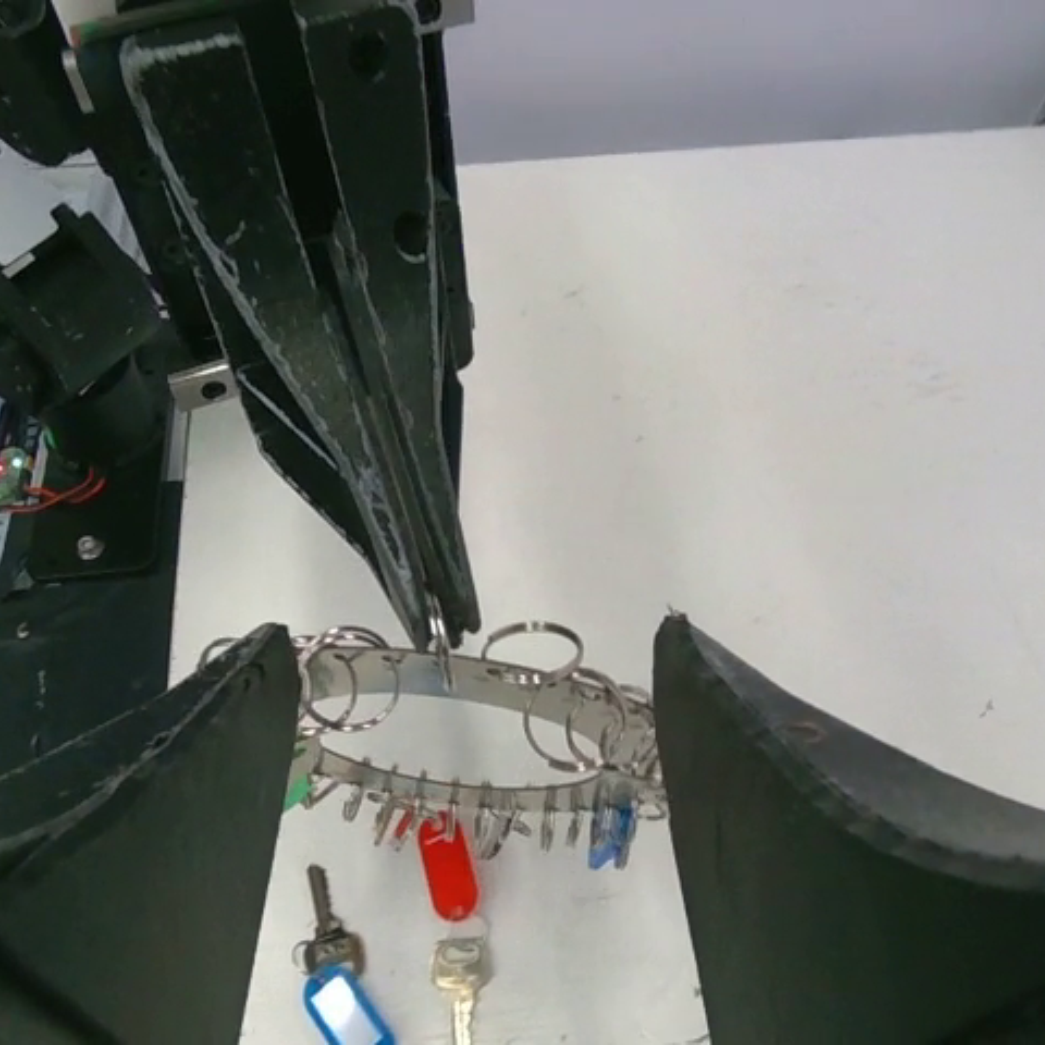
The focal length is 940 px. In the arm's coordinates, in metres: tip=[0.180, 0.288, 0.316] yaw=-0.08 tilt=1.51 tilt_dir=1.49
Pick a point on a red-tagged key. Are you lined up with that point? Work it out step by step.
Red-tagged key: at (438, 843)
Going straight down, the gripper lands at: (482, 1001)
Offset right in the picture ≈ -0.020 m
Offset up in the picture ≈ 0.064 m
Picture right, in the arm's axes = (cos(yaw), sin(yaw)) = (cos(-0.08), sin(-0.08)) = (0.997, -0.080)
Picture up, in the arm's axes = (-sin(yaw), cos(yaw)) = (0.080, 0.997)
Move = offset right * picture right + offset up * picture up = -0.020 * (0.997, -0.080) + 0.064 * (0.080, 0.997) = (-0.015, 0.065) m
Goal = tip + move = (0.180, 0.288) + (-0.015, 0.065) = (0.165, 0.353) m
Length of the move = sqrt((-0.015)^2 + 0.065^2) = 0.067 m
Lined up (within 0.02 m)? 0.067 >= 0.02, so no
